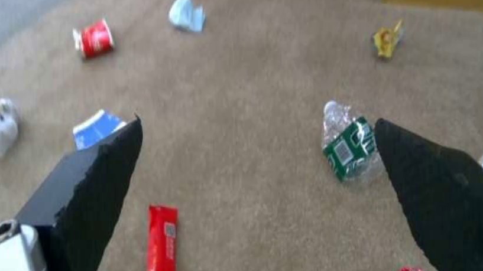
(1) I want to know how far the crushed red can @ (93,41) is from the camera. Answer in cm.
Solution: The distance between the lens and the crushed red can @ (93,41) is 86.3 cm.
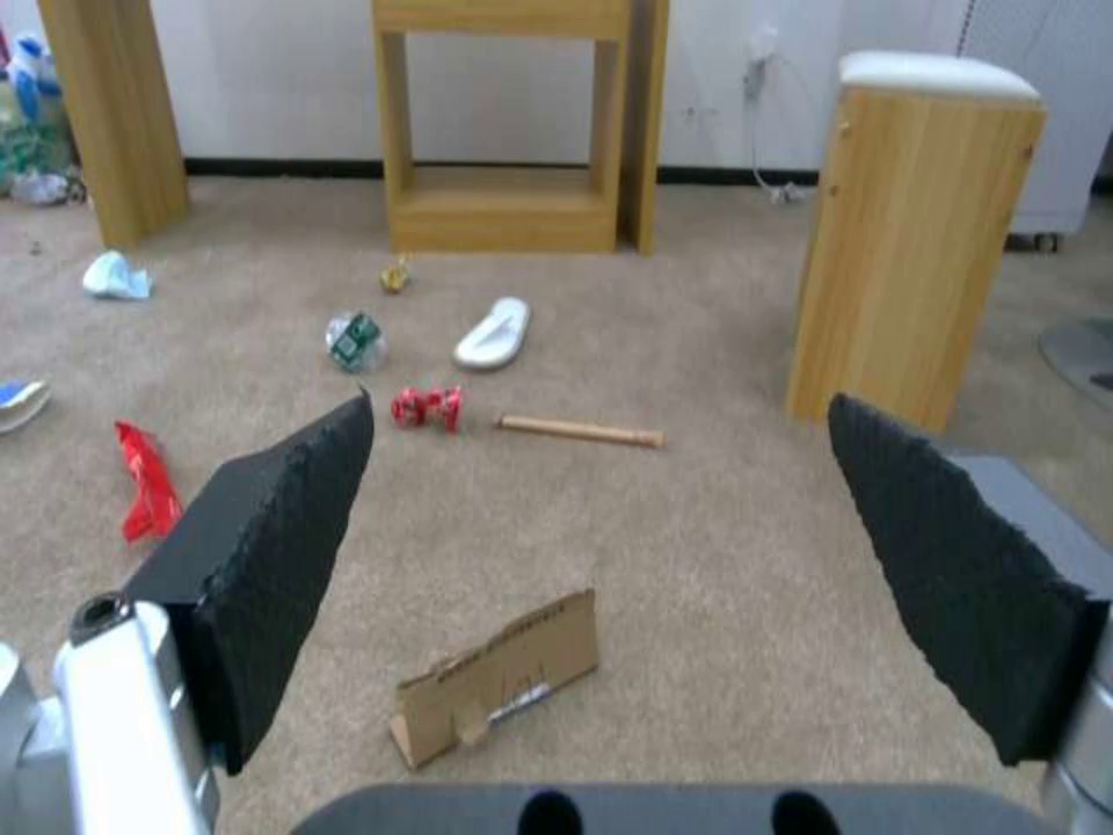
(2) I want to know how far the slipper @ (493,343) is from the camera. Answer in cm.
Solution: The distance between the lens and the slipper @ (493,343) is 102.5 cm.
